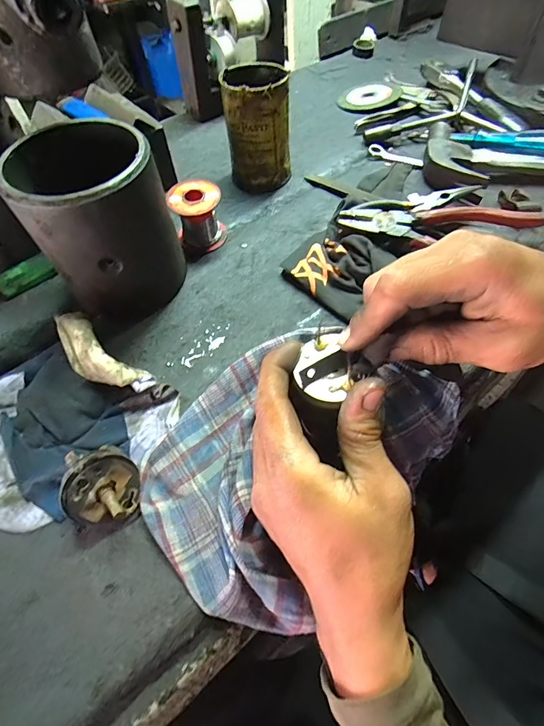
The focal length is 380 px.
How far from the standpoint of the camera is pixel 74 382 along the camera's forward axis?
30.2 cm

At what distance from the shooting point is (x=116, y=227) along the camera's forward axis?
271mm

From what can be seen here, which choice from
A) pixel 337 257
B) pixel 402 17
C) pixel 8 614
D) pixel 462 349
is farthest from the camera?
pixel 402 17

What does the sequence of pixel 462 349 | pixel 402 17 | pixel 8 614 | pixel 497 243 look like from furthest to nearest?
1. pixel 402 17
2. pixel 8 614
3. pixel 462 349
4. pixel 497 243

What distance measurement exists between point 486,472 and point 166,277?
0.734 m

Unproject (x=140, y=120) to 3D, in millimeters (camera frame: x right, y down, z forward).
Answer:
(-142, -262, 389)

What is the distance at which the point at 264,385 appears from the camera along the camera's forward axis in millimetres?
215

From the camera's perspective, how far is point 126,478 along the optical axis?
26.5 cm

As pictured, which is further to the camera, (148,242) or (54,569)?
(148,242)

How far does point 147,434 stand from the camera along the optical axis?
30.0cm

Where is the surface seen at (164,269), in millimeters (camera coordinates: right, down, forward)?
(-98, -86, 338)

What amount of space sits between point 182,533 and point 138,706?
0.303 feet

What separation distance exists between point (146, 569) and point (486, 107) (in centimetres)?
66.1

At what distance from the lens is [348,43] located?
696mm

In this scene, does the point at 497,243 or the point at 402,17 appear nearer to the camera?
the point at 497,243

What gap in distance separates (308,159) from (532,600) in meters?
0.568

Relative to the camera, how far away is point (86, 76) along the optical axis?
0.956ft

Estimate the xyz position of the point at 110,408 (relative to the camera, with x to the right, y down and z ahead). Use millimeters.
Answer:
(-131, 35, 310)

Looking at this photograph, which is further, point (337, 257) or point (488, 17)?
point (488, 17)

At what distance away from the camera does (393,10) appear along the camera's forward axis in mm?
702

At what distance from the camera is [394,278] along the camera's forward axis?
18.4 cm

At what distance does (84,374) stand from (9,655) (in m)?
0.176

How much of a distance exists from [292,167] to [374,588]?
46.5 cm
